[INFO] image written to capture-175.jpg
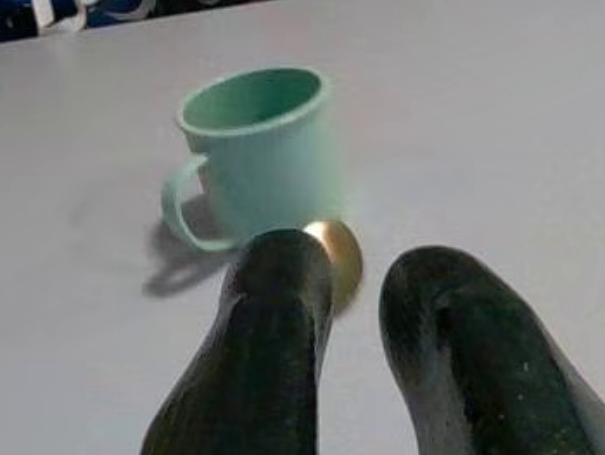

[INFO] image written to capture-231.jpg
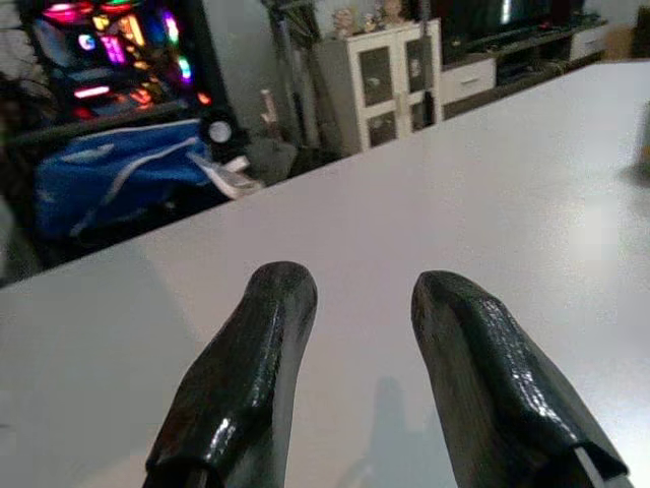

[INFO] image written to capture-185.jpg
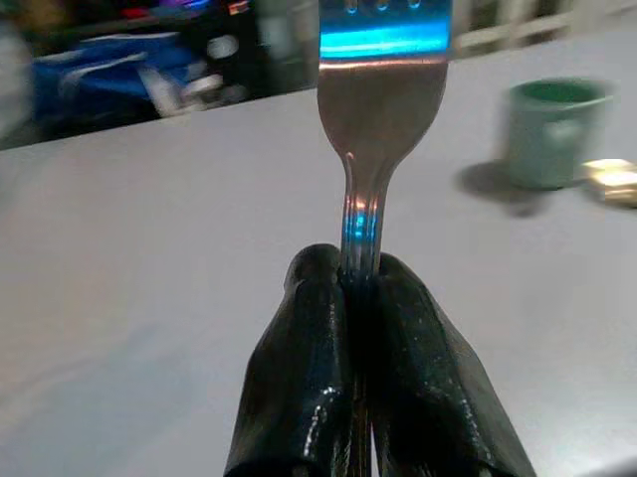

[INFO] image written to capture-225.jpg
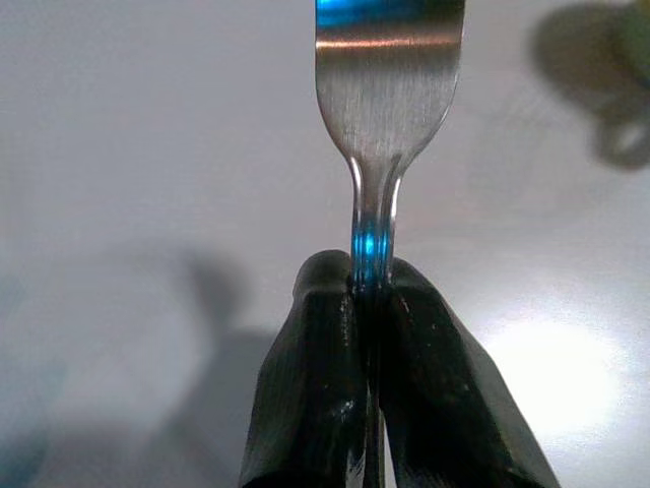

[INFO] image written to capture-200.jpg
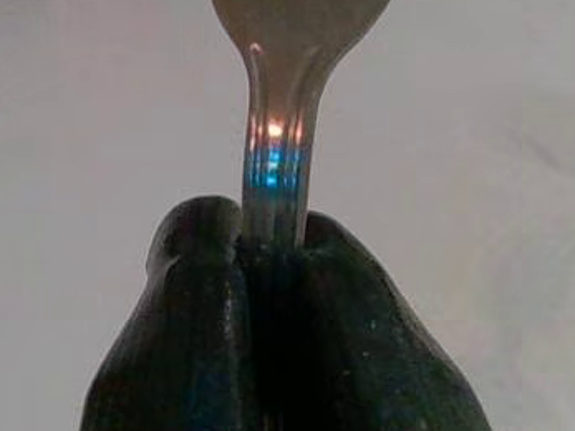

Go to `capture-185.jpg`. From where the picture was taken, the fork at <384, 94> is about 0.092 metres away.
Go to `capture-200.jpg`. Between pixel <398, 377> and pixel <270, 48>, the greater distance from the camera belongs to pixel <270, 48>.
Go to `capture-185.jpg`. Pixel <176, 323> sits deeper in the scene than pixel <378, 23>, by 0.186 metres.
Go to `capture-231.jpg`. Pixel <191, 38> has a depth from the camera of 1.075 metres.
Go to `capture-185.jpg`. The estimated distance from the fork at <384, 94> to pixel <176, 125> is 0.682 metres.
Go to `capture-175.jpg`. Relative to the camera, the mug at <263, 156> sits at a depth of 0.328 metres.
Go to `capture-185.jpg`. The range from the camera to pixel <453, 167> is 0.403 metres.
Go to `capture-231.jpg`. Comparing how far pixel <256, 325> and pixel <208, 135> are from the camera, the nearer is pixel <256, 325>.
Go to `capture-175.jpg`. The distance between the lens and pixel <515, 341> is 0.072 metres.
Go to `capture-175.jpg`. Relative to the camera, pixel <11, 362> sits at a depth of 0.335 metres.
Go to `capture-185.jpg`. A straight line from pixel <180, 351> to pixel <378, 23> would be 0.229 metres long.
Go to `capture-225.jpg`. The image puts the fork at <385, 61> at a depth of 0.089 metres.
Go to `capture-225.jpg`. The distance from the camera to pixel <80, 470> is 0.115 metres.
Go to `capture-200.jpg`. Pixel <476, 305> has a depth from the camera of 0.269 metres.
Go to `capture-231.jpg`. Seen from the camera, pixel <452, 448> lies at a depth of 0.076 metres.
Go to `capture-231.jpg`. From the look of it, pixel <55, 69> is 0.993 metres from the camera.
